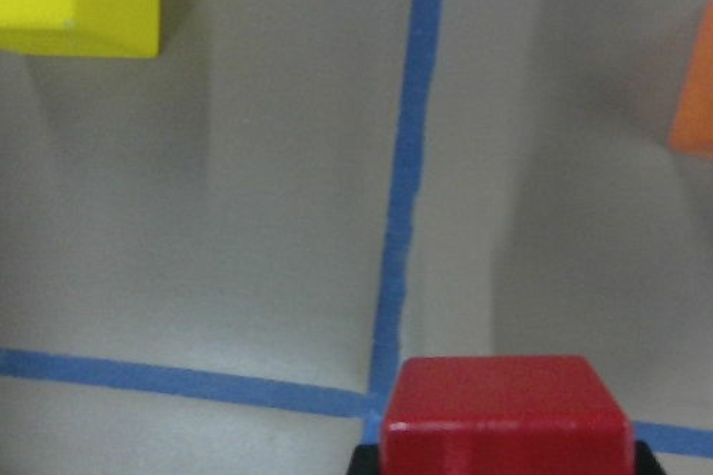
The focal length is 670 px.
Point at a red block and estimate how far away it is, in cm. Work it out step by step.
Location: (508, 452)
Edges: (382, 469), (633, 469)
Span in the image = 633 − 382 = 251 px
Physical span ≈ 4.9 cm
Depth = focal length × physical span / span in the image = 670 × 4.9 / 251 = 13.1 cm
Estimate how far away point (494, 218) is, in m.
0.219
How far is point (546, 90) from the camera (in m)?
0.214
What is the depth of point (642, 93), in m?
0.213
